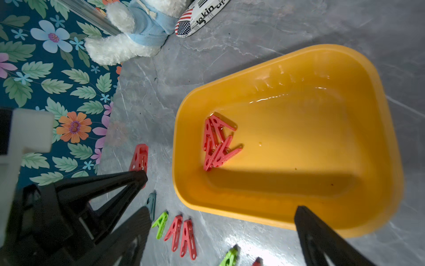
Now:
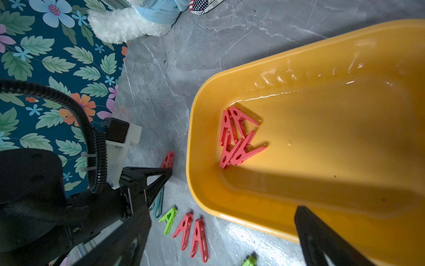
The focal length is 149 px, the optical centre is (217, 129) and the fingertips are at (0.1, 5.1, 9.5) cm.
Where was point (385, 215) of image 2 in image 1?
[333, 197]
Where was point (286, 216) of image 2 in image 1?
[259, 205]
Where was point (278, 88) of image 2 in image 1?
[248, 97]
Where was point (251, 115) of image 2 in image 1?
[228, 122]
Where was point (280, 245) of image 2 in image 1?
[256, 234]
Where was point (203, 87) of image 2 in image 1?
[185, 100]
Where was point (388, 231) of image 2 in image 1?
[334, 209]
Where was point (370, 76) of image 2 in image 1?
[316, 84]
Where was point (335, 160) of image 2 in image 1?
[295, 155]
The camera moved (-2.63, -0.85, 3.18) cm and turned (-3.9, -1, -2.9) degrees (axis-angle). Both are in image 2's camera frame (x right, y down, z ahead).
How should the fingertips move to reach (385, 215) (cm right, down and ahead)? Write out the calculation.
In image 1: (333, 197)
Lens distortion: small
Corrected for the turn = (333, 197) rotated by (3.9, 1, 2.9) degrees = (330, 192)
Disparity in x = 330 - 385 = -55 px
Pixels from centre = 330 - 217 = 113 px
Depth = (focal length * move right - pixels from centre * move ahead) / disparity = (149 * (-2.63) - 113 * 3.18) / (-55) = (-391.87 - 359.34) / (-55) = -751.21 / (-55) = 13.7 cm
Right of the camera ~ 15.5 cm
Down from the camera ~ 7.4 cm
From the fingertips = (right, down, depth) - fingertips = (15.5, 7.4, 13.7) - (0.1, 5.1, 9.5) = (15.4, 2.3, 4.2) cm
If I closed now, would that point be between the fingertips? no
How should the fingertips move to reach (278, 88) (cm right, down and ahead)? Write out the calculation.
In image 1: (248, 97)
Lens distortion: small
Corrected for the turn = (248, 97) rotated by (3.9, 1, 2.9) degrees = (253, 88)
Disparity in x = 253 - 278 = -25 px
Pixels from centre = 253 - 217 = 36 px
Depth = (focal length * move right - pixels from centre * move ahead) / disparity = (149 * (-2.63) - 36 * 3.18) / (-25) = (-391.87 - 114.48) / (-25) = -506.35 / (-25) = 20.3 cm
Right of the camera ~ 8.2 cm
Down from the camera ~ -5.2 cm
From the fingertips = (right, down, depth) - fingertips = (8.2, -5.2, 20.3) - (0.1, 5.1, 9.5) = (8.1, -10.3, 10.8) cm
If I closed now, would that point be between the fingertips? no
